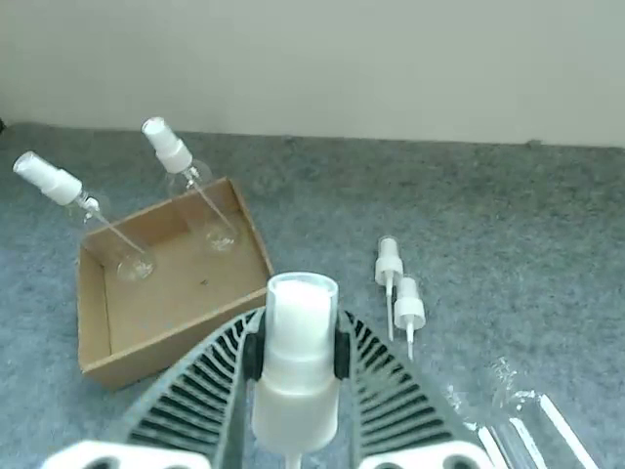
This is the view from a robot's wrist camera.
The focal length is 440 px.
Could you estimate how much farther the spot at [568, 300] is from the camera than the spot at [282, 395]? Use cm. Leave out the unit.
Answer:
20.9
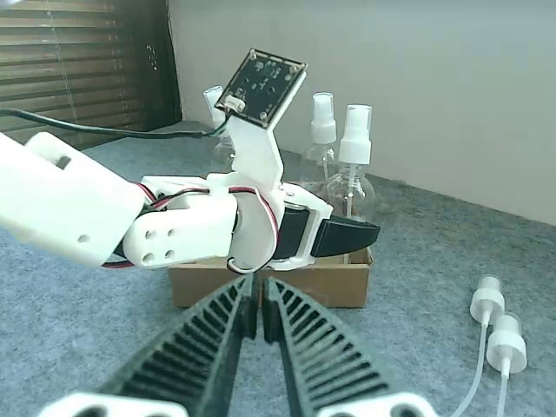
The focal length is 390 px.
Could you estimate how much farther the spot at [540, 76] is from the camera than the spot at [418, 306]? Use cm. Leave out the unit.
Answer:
6.4
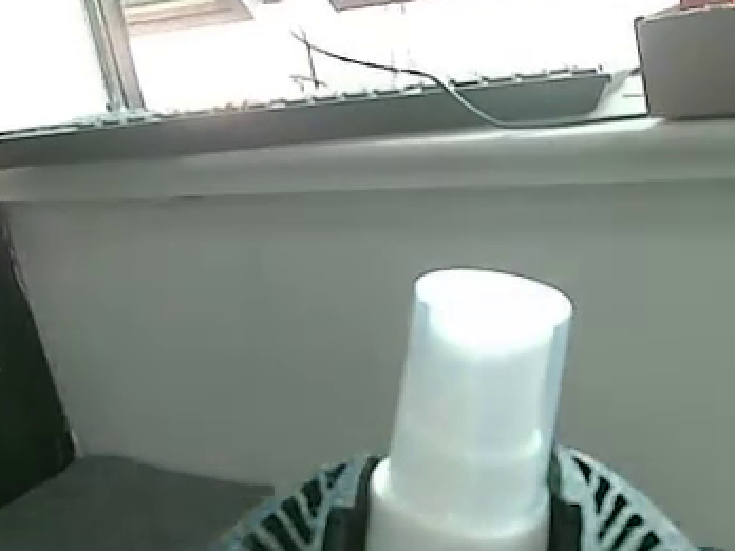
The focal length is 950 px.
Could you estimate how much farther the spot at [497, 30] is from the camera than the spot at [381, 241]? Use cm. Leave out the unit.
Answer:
39.6
